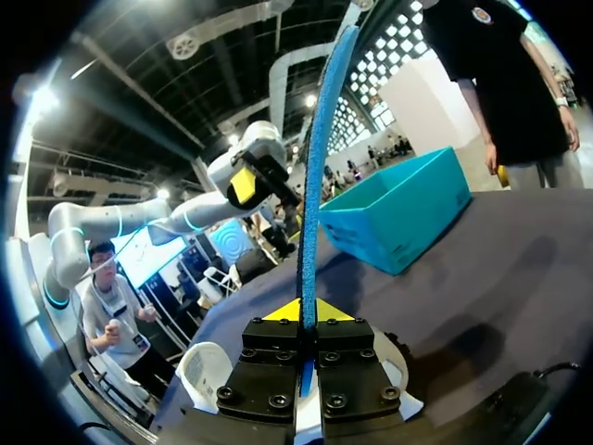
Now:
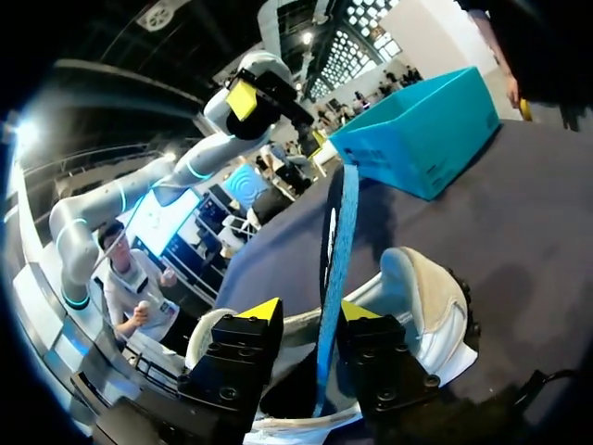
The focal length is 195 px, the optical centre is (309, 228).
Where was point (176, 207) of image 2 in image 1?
[164, 248]
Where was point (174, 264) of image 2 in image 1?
[150, 300]
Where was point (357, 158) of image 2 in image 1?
[336, 235]
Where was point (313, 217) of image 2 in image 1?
[292, 283]
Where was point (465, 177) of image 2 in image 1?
[430, 254]
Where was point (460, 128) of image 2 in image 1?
[429, 209]
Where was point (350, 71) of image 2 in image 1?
[346, 139]
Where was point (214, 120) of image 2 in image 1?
[215, 181]
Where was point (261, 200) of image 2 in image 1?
[245, 259]
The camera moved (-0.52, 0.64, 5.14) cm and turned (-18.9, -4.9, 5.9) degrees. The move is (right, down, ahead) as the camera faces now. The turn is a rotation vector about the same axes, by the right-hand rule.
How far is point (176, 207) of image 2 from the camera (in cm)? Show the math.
Same point in image 1: (164, 248)
Lens distortion: too large to triangulate
Depth by eye ≈ 173.5 cm
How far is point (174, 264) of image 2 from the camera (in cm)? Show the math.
Same point in image 1: (150, 300)
Lens distortion: too large to triangulate
Depth by eye ≈ 221.6 cm
